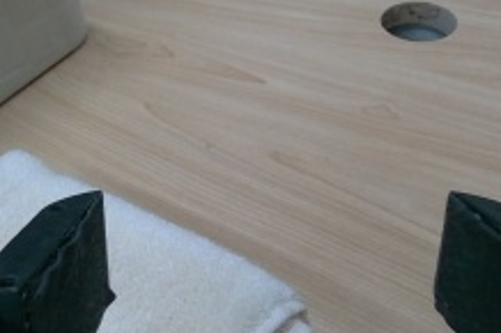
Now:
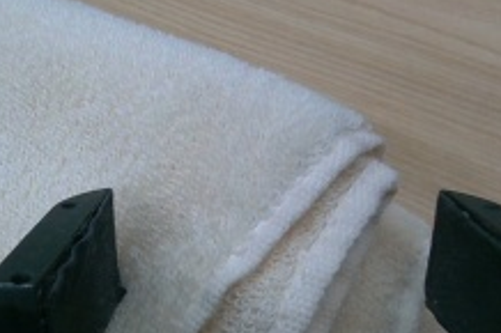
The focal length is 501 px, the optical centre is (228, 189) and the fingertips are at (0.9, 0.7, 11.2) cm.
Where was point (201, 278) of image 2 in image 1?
out of view
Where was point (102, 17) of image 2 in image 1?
[127, 208]
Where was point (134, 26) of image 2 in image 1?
[148, 216]
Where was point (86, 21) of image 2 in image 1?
[116, 213]
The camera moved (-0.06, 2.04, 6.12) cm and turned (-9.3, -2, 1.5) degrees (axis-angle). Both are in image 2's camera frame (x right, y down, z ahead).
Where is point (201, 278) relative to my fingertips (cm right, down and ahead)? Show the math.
Match in image 1: out of view, so can't triangulate
Estimated depth ≈ 9.1 cm
Right of the camera = (x - centre x) · depth / focal length = (201 - 228) · 9.1 / 501 = -0.5 cm
Down from the camera = (y - centre y) · depth / focal length = (278 - 189) · 9.1 / 501 = 1.6 cm
Offset = (right, down, depth) - fingertips = (-0.5, 1.6, 9.1) - (0.9, 0.7, 11.2) = (-1.4, 0.9, -2.1) cm
Is that point where the fingertips would close? yes
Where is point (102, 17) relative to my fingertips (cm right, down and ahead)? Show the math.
Match in image 1: (127, 208)
Lens distortion: small
Without the rotation = (127, 208) rotated by (9.3, 2, -1.5) degrees = (144, 129)
Parallax in y = 129 - 17 = 112 px
Pixels from centre = 129 - 189 = -60 px
Depth = (focal length · move down - pixels from centre · move ahead) / parallax = (501 · 2.04 - (-60) · 6.12) / 112 = (1022.04 - (-367.2)) / 112 = 1389.24 / 112 = 12.4 cm
Right of the camera = (x - centre x) · depth / focal length = (102 - 228) · 12.4 / 501 = -3.1 cm
Down from the camera = (y - centre y) · depth / focal length = (17 - 189) · 12.4 / 501 = -4.3 cm
Offset = (right, down, depth) - fingertips = (-3.1, -4.3, 12.4) - (0.9, 0.7, 11.2) = (-4.0, -5.0, 1.2) cm
Is that point where the fingertips would close? no
